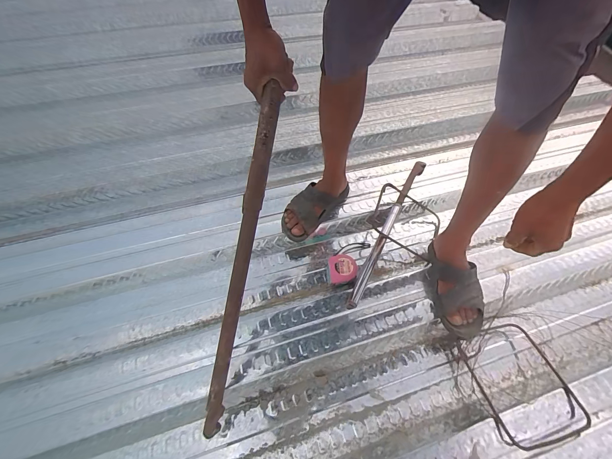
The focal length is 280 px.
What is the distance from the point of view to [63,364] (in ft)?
2.26

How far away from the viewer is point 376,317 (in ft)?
2.22

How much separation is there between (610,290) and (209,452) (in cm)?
113.2

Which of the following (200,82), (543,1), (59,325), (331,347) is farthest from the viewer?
(200,82)

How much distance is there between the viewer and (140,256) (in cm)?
79.3

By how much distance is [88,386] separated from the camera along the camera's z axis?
2.039 ft

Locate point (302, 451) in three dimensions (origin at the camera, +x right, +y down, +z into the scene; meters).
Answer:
(-0.006, 0.458, 0.568)

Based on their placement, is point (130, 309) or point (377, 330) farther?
point (130, 309)

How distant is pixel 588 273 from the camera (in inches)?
31.59

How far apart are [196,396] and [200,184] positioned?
62.6 centimetres

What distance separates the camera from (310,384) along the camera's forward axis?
2.077 feet

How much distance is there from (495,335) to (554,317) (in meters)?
0.18

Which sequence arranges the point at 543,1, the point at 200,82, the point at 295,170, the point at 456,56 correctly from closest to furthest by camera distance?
the point at 543,1
the point at 295,170
the point at 200,82
the point at 456,56

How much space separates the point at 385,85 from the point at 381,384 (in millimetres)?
1241

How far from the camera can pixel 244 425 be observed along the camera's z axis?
59.4 centimetres

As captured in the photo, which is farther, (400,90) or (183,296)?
(400,90)

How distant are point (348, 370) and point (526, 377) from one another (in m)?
0.43

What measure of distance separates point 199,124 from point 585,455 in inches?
55.91

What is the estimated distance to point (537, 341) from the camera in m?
0.69

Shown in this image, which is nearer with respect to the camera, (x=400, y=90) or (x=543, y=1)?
(x=543, y=1)

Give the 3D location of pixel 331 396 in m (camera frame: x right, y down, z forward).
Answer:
(0.057, 0.375, 0.619)

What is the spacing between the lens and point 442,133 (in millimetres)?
1124

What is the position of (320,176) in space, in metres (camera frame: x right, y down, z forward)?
(0.053, -0.191, 0.995)
